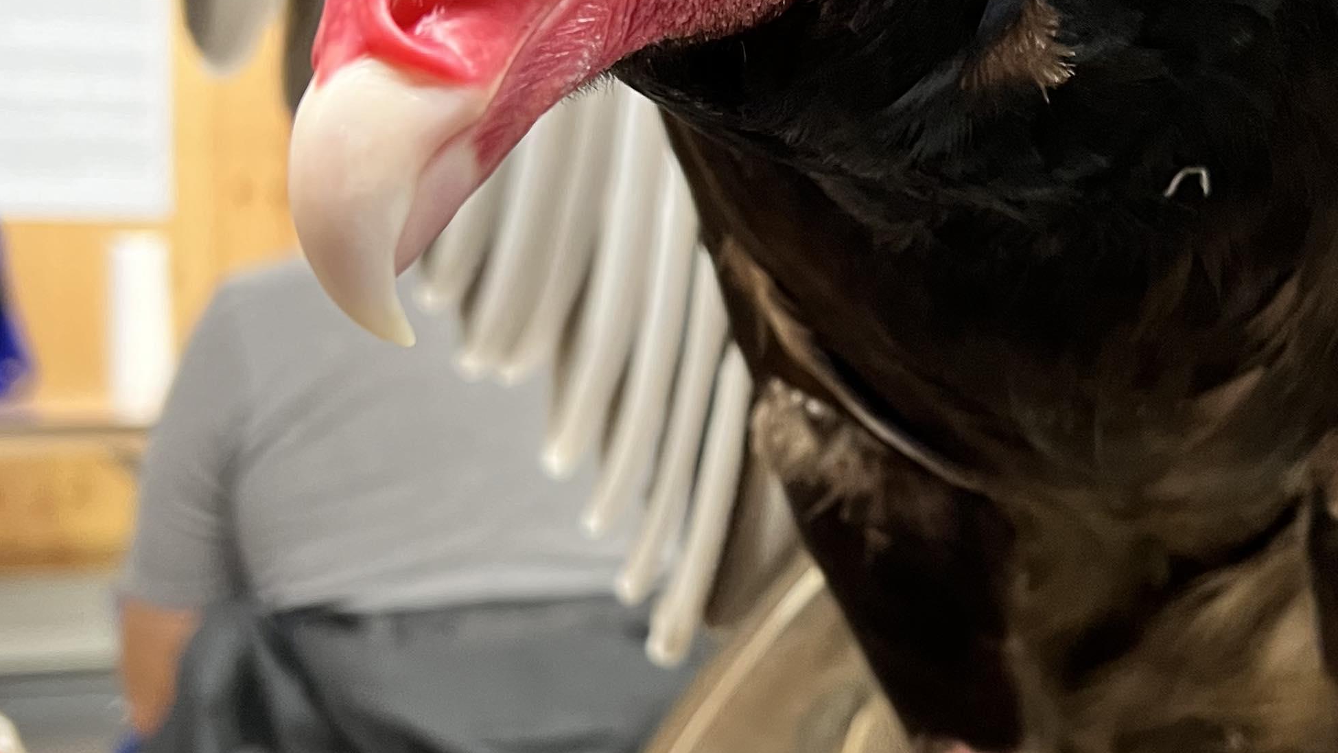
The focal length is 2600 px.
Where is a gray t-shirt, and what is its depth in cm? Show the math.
Pixel: (348, 467)
Endpoints: (155, 429), (620, 534)
Apparent span = sqrt((620 - 155)**2 + (534 - 429)**2) = 477 px
Physical span ~ 40.9 cm
Depth = focal length * physical span / apparent span = 2600 * 40.9 / 477 = 222.9 cm
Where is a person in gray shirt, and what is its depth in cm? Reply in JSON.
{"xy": [398, 700], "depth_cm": 220.2}
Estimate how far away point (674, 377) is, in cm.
192.9
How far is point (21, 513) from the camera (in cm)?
257.0
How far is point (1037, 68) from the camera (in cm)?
110.5
